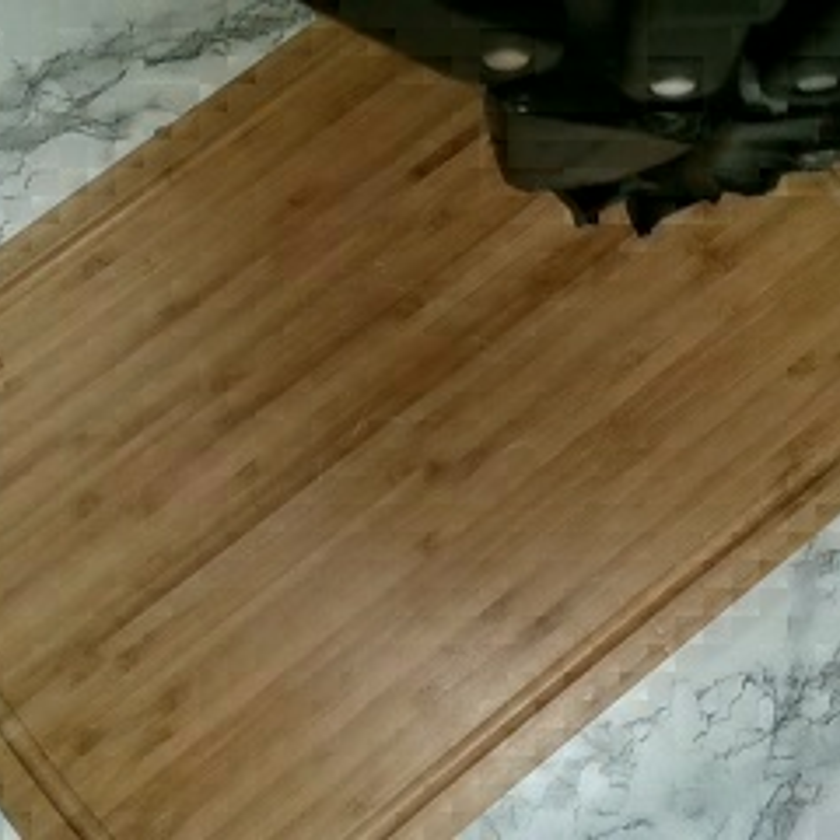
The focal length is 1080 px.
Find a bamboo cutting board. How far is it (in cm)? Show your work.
Position in the image: (369, 474)
Edges: (176, 122), (602, 708)
Size in the image = sqrt((602 - 176)**2 + (708 - 122)**2) = 724 px
Real size ~ 29.6 cm
Depth = focal length * real size / size in the image = 1080 * 29.6 / 724 = 44.2 cm
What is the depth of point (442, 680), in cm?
40.6
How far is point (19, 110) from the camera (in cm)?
48.5
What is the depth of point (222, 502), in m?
0.42
